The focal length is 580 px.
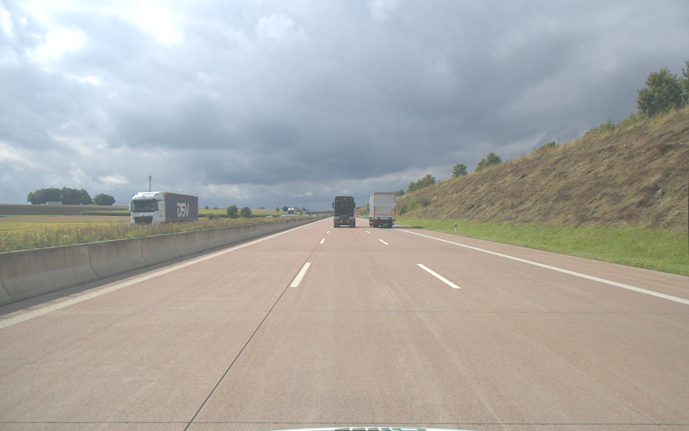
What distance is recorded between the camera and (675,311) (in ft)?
31.1

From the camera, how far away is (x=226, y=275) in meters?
14.4

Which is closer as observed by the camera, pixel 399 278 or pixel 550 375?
pixel 550 375

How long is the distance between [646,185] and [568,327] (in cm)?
2848

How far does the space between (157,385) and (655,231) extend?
85.8 ft

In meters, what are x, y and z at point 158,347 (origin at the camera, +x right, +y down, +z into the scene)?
(-2.18, 1.46, 6.58)

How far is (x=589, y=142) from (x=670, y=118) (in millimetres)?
14361

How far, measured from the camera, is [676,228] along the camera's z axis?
25017 millimetres

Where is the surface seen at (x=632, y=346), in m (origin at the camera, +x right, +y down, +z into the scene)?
(3.36, 1.52, 6.89)

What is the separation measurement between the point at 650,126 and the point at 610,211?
60.4 ft

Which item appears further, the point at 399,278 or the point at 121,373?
the point at 399,278

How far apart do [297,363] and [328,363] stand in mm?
319

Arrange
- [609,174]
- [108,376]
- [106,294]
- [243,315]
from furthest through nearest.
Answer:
[609,174] > [106,294] > [243,315] > [108,376]

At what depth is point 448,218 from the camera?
74.4 metres

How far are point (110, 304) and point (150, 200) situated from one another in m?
49.0

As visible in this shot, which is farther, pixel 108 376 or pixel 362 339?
pixel 362 339

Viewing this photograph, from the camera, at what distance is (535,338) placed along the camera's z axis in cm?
737

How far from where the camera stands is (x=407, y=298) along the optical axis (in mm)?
10595

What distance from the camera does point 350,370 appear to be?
5.64 metres

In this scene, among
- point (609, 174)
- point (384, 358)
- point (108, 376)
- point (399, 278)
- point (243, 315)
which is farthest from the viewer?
point (609, 174)

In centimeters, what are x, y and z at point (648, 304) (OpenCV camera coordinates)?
(520, 154, 1011)

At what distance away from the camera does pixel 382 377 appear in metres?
5.44

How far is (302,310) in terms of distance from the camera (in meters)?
9.33
